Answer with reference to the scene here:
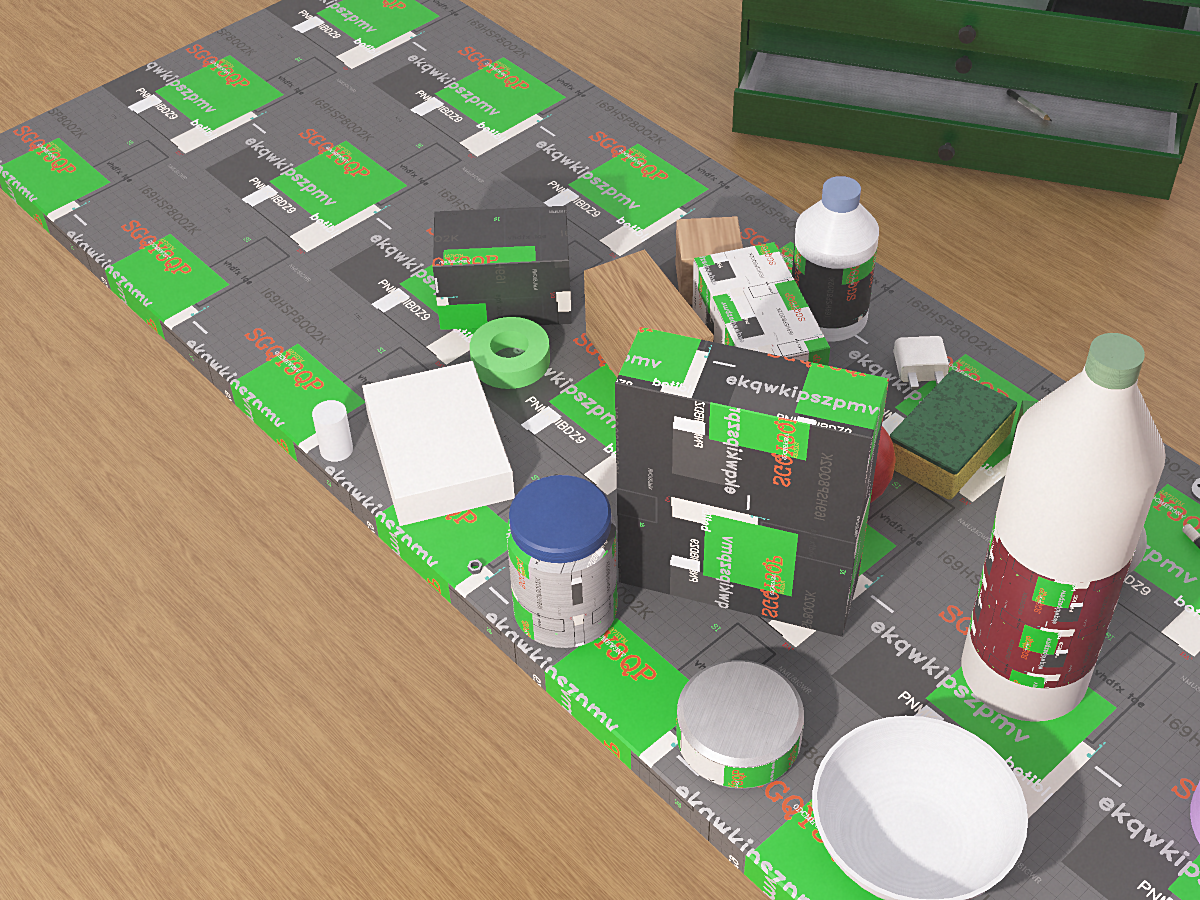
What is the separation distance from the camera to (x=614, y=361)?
4.480 ft

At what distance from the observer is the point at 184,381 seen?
2.51 metres

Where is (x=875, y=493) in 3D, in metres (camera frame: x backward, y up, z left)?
(-1.240, -0.032, -0.205)

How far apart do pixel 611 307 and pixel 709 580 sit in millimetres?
255

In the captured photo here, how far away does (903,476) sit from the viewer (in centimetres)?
129.5

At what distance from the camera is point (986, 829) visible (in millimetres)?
1071

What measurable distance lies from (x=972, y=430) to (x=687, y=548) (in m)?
0.26

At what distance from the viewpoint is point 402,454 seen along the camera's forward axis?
4.186 feet

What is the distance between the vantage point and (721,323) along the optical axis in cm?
131.6

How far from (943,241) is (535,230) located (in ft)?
4.74

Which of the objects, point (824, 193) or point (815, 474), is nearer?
point (815, 474)

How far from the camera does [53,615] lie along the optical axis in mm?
2217

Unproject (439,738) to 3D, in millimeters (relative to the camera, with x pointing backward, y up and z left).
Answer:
(-2076, -360, 200)

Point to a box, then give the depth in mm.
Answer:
[438, 443], 1283 mm

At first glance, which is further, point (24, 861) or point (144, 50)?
point (144, 50)

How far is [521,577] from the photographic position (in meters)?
1.14

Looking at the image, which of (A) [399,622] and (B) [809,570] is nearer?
(B) [809,570]

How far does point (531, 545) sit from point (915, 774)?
0.972 feet
